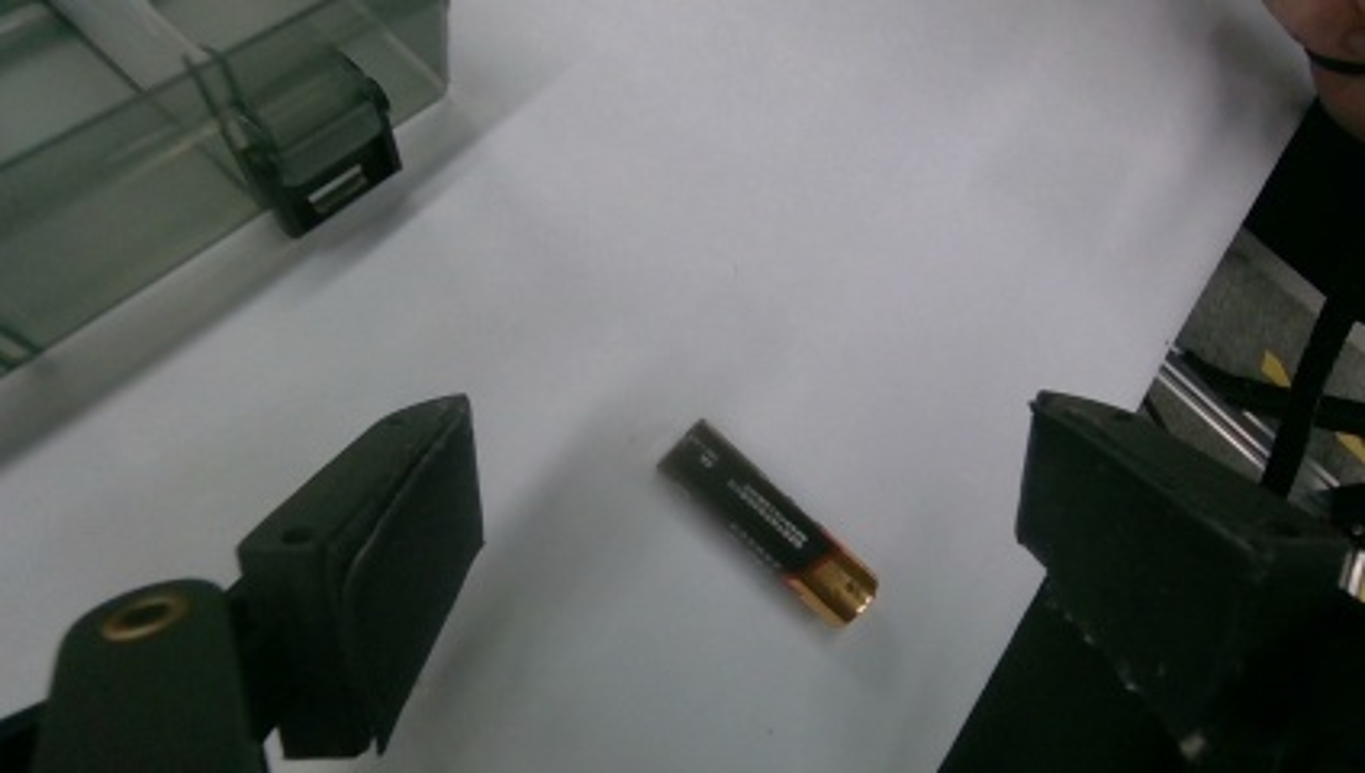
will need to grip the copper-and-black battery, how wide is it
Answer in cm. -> 1.2 centimetres.
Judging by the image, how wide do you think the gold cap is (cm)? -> 1.3 centimetres.
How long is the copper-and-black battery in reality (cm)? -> 4.9 centimetres.
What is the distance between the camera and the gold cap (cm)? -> 13.8 centimetres.
